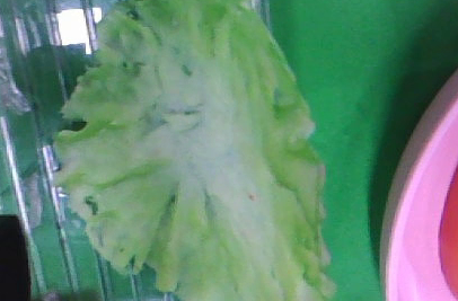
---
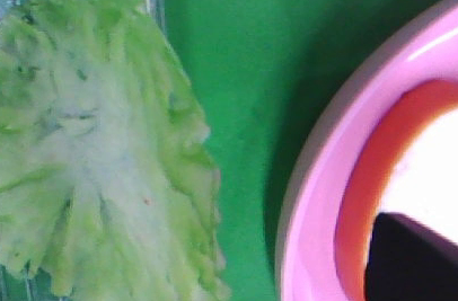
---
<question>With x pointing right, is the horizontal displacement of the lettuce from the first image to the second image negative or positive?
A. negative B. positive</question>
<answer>A.</answer>
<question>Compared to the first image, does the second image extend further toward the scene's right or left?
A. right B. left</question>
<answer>A.</answer>
